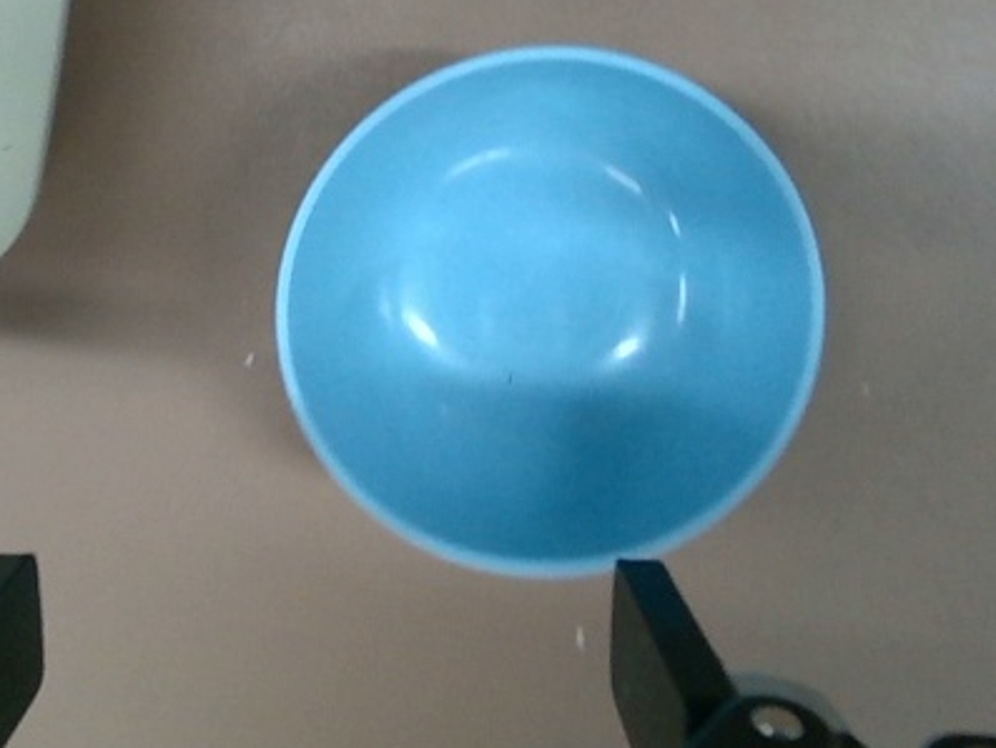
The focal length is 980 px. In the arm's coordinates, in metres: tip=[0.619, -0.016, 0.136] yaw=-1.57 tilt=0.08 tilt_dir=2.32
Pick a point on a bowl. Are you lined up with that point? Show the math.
Bowl: pixel (555, 282)
Spot straight below the gripper: (369, 428)
Gap right in the image ≈ 0.052 m
Gap up in the image ≈ 0.035 m
Image right, in the arm's axes = (cos(yaw), sin(yaw)) = (cos(-1.57), sin(-1.57)) = (0.001, -1.000)
Image up, in the arm's axes = (-sin(yaw), cos(yaw)) = (1.000, 0.001)
Move = gap right · image right + gap up · image up = 0.052 · (0.001, -1.000) + 0.035 · (1.000, 0.001) = (0.035, -0.052) m
New position = tip + move = (0.619, -0.016) + (0.035, -0.052) = (0.654, -0.068) m
Length of the move = √(0.035² + (-0.052)²) = 0.063 m
Lined up (within 0.02 m)? 0.063 ≥ 0.02, so no
